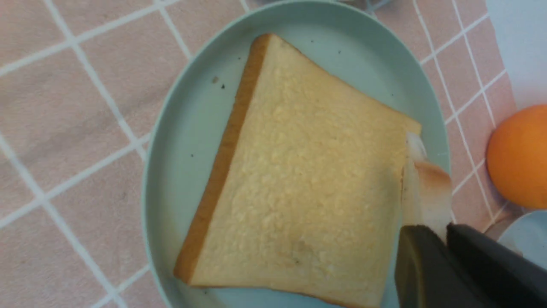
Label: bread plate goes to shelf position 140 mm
Q1. Depth estimate for the spot at <371, 39>, please.
A1. approx. 239mm

Q2. From the camera, how far is the plate at <179, 171>?
A2. approx. 183mm

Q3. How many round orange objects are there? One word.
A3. One

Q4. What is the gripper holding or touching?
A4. It is at the edge of a white piece with a brown edge that looks like bread.

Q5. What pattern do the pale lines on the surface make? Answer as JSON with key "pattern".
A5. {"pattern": "grid"}

Q6. Would you say the spot at <92, 125> sits under 110mm away from the camera? True or false?
A6. false

Q7. Has the grey-blue dish at <528, 235> got more than 200mm of space between it and the camera? True or false?
A7. true

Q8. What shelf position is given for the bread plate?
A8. 140 mm

